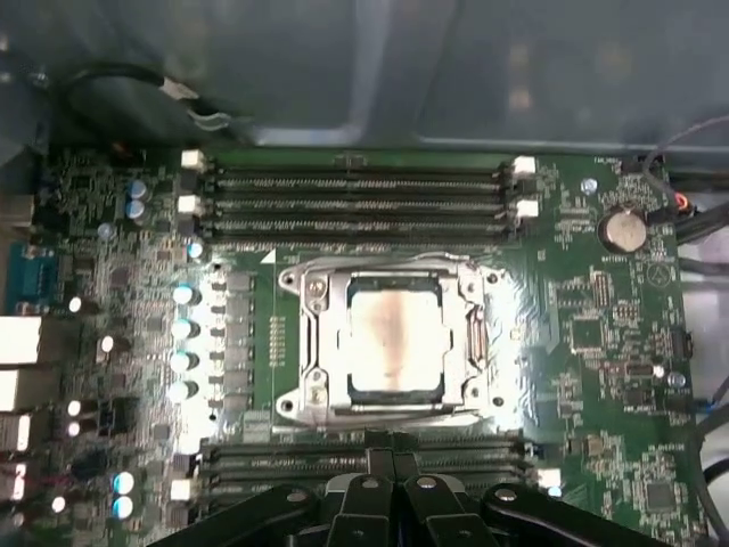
**Question:** Judging by the image, which way, down or up, should the square metal-framed socket go to reach the round coin battery?
1. down 2. up
**Answer:** 2

**Question:** Robot gripper fingers open to 0.44 inches: is the round coin battery too wide to fit between them?
1. Yes 2. No
**Answer:** 1

**Question:** Which way must the round coin battery move to reach the square metal-framed socket, left or right?
1. left 2. right
**Answer:** 1

**Question:** For the cpu at 393,348 to reach the location of the square metal-framed socket at 309,354, what distances along the camera's left/right, up/down and forward/back are needed?
1. left: 1.5 inches; down: 0.1 inches; forward: 0.0 inches 2. right: 1.5 inches; down: 0.1 inches; forward: 0.0 inches
**Answer:** 1

